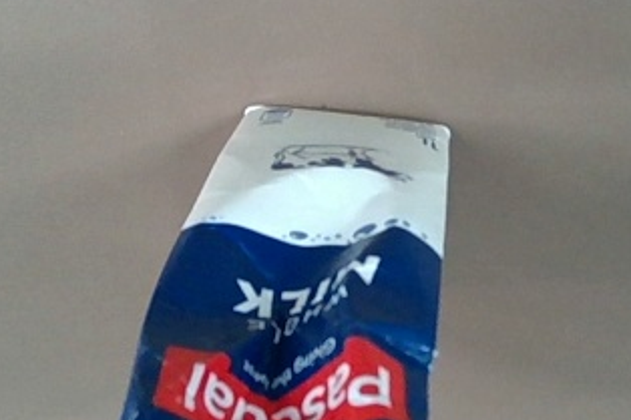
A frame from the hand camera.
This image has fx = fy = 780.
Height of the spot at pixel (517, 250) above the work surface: 0.000 metres.
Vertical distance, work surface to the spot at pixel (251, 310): 0.136 metres.
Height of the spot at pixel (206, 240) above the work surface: 0.115 metres.
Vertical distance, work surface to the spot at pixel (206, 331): 0.146 metres.
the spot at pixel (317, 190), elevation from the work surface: 0.088 metres.
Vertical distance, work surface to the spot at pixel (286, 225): 0.105 metres.
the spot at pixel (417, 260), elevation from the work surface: 0.120 metres.
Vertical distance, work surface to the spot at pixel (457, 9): 0.000 metres.
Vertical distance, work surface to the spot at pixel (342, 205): 0.092 metres.
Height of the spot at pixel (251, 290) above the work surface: 0.130 metres.
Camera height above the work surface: 0.275 metres.
